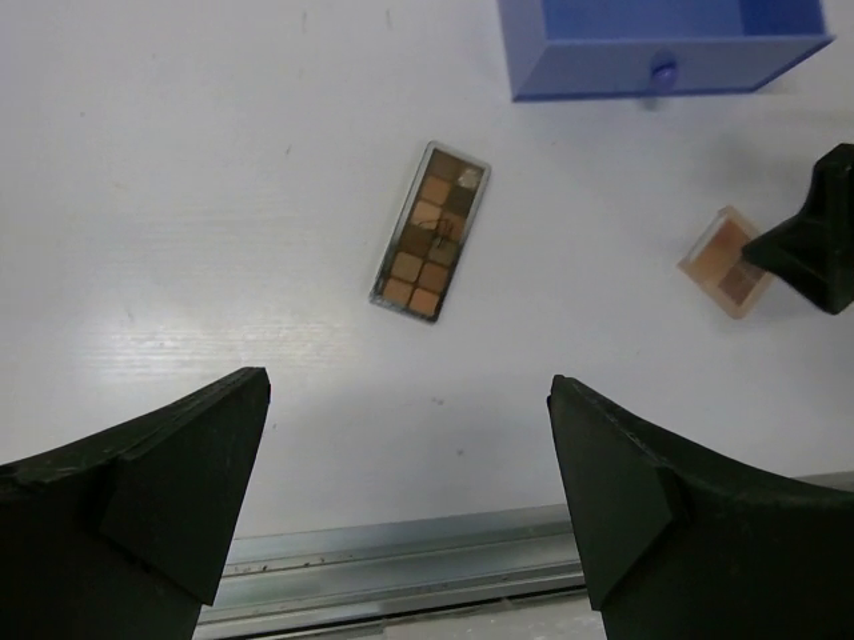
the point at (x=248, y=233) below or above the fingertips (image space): above
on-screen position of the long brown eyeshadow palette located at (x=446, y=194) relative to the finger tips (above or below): above
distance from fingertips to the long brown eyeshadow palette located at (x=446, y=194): 10.6 in
